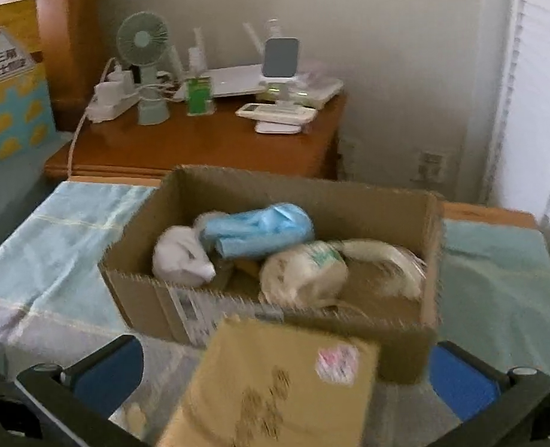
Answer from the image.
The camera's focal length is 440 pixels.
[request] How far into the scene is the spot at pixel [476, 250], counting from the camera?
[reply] 37.7 cm.
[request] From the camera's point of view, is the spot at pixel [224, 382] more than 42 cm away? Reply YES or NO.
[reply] NO.
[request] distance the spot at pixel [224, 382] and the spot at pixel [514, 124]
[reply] 73.9 cm.
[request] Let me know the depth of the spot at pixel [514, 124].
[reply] 72.5 cm.
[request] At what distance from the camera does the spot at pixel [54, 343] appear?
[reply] 32.3 cm.
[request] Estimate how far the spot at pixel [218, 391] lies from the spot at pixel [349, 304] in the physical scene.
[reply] 14.0 cm.
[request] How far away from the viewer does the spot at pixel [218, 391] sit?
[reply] 21.6 cm.
